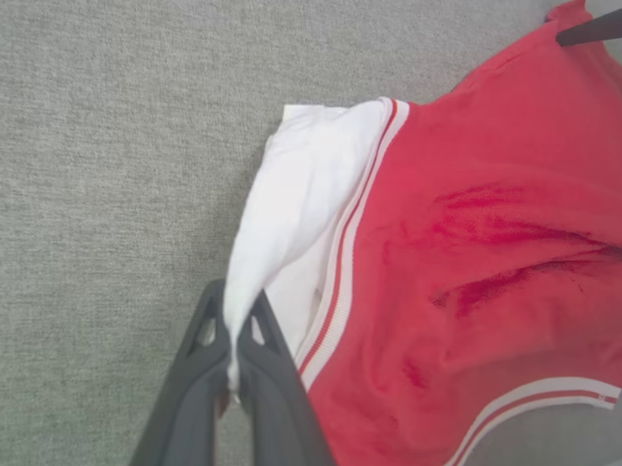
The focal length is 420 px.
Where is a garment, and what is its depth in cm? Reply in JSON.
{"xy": [511, 259], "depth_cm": 20.4}
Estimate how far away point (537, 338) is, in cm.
19.9
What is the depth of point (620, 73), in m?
0.311
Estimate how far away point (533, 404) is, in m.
0.221
